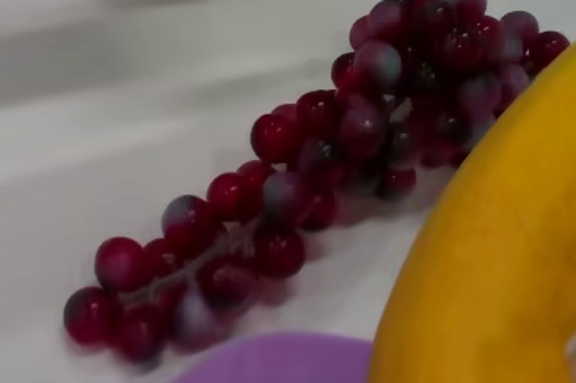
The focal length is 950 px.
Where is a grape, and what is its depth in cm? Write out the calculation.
Location: (93, 311)
Endpoints: (92, 288), (92, 344)
Size in the image = 344 - 288 = 56 px
True size ≈ 1.8 cm
Depth = focal length × true size / size in the image = 950 × 1.8 / 56 = 30.5 cm
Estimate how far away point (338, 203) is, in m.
0.35
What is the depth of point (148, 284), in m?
0.32
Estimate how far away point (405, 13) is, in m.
0.38
